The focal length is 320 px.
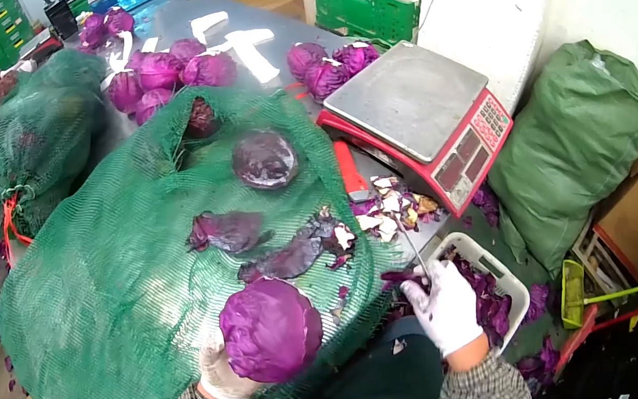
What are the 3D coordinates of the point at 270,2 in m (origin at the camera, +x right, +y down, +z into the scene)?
(-0.339, -1.544, 2.135)

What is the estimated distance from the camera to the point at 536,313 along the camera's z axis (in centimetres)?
115.6

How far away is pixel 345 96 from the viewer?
0.553 meters

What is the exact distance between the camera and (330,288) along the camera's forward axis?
47.1cm

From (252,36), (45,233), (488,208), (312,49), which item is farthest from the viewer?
(488,208)

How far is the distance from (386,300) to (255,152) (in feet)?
1.042

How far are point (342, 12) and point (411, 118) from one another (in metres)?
1.145

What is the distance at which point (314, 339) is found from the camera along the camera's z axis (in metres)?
0.267

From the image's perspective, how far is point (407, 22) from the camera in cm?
117.1

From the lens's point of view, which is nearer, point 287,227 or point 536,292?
point 287,227

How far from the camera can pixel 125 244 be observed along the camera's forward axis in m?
0.457

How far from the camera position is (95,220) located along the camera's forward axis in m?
0.444

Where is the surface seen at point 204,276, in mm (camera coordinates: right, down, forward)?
(-185, 130, 492)

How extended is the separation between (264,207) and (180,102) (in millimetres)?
256

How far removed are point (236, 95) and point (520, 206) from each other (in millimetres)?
1318

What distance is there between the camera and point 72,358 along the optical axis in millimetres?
330

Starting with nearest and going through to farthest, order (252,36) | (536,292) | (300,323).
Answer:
1. (300,323)
2. (252,36)
3. (536,292)

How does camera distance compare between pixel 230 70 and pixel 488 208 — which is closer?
pixel 230 70

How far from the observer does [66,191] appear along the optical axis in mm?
570

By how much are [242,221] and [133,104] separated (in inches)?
17.74

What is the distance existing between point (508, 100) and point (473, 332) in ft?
3.473

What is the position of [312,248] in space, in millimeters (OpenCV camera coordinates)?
(-10, 76, 499)

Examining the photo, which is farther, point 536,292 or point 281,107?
point 536,292
